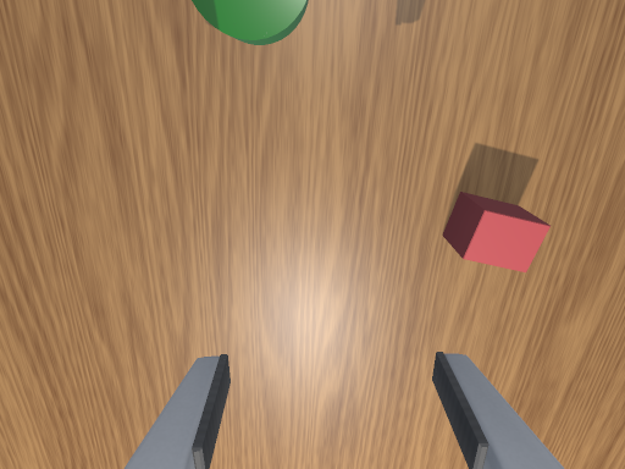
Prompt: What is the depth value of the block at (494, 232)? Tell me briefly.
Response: Looks like 16.1 centimeters.

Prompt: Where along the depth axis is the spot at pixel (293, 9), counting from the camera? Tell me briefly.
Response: Depth: 12.2 centimeters.

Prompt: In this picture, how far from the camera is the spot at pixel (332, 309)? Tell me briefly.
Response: The camera is 20.5 centimeters from the spot at pixel (332, 309).

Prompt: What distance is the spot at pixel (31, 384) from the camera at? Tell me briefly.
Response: Roughly 21.7 centimeters.

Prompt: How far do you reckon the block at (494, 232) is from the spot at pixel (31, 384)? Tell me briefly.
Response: They're about 25.6 centimeters apart.

